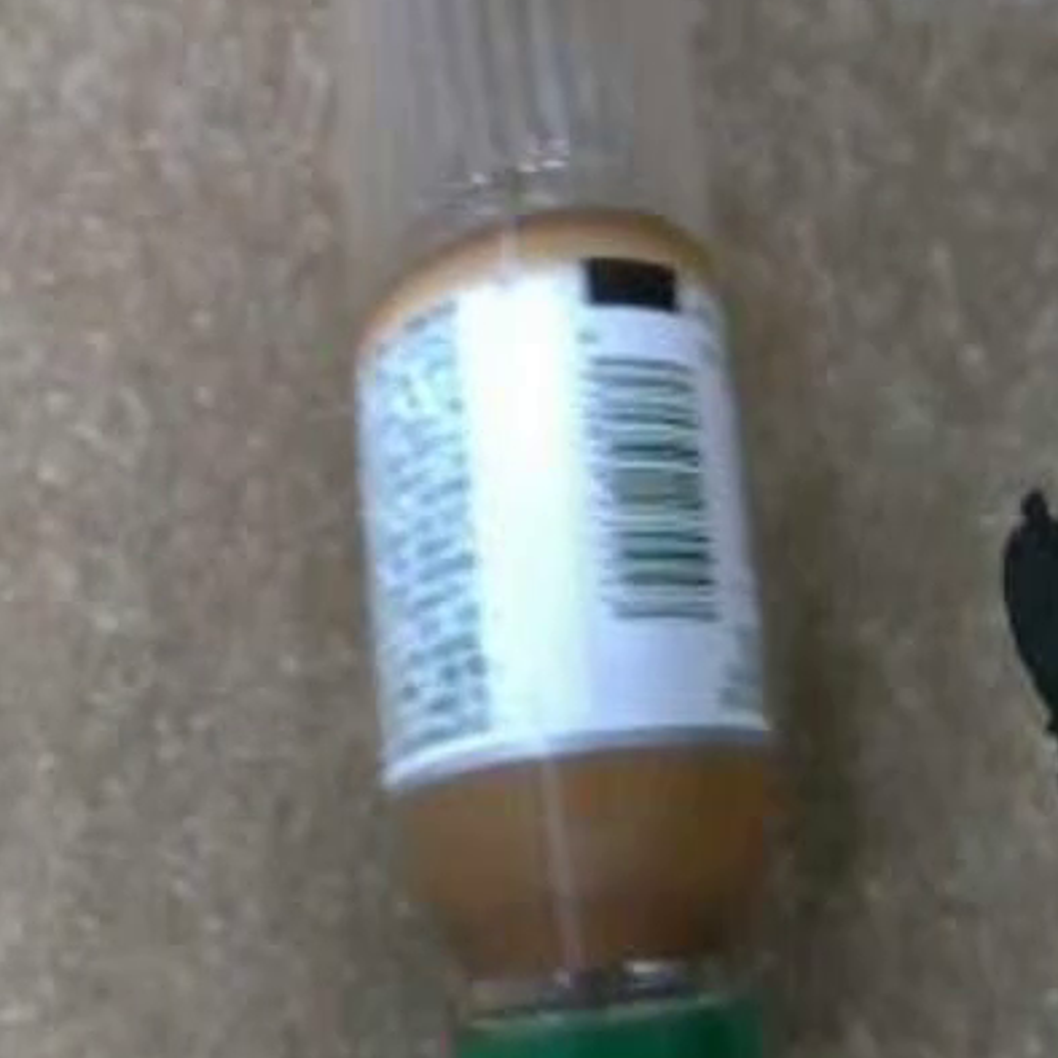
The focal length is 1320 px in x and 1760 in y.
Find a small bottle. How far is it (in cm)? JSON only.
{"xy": [551, 455], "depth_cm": 16.0}
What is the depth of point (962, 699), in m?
0.204
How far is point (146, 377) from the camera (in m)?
0.220
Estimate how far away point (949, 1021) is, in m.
0.196
